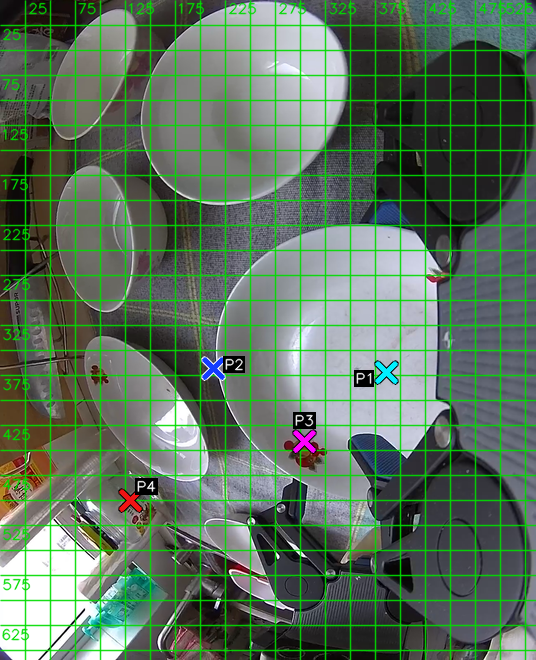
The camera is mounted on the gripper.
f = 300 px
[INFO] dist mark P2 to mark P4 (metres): 0.336
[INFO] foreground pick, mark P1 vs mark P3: mark P1
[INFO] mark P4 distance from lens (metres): 0.405
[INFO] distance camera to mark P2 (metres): 0.256
